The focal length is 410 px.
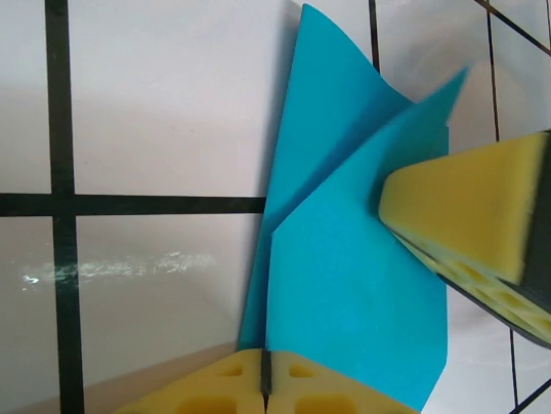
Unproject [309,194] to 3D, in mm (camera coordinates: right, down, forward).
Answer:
(9, -3, 110)

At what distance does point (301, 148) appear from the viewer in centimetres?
11.0

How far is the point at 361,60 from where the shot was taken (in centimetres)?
12.6

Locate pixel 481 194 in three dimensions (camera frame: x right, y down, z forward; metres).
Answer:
(0.049, -0.003, 0.098)

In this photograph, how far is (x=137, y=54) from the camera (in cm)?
8.4

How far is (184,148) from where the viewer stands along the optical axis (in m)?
0.089

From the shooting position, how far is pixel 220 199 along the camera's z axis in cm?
9.4

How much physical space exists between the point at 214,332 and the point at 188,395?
0.070 ft

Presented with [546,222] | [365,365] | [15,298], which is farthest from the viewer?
[365,365]

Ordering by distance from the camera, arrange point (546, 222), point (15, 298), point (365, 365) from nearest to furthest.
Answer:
1. point (15, 298)
2. point (546, 222)
3. point (365, 365)

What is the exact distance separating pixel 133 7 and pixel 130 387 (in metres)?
0.077

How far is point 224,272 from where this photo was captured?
0.307ft

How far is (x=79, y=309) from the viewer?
0.072m

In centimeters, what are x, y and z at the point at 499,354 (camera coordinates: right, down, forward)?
(10.4, 6.9, 18.9)

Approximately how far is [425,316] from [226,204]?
0.089m

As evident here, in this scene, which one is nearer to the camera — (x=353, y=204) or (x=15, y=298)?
(x=15, y=298)

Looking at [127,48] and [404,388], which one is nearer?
[127,48]

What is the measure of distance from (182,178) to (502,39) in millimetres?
208

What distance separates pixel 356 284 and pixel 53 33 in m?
0.095

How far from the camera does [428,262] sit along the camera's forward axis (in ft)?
0.417

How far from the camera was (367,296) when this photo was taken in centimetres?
12.0

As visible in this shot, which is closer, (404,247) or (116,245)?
(116,245)

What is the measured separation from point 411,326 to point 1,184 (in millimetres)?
123
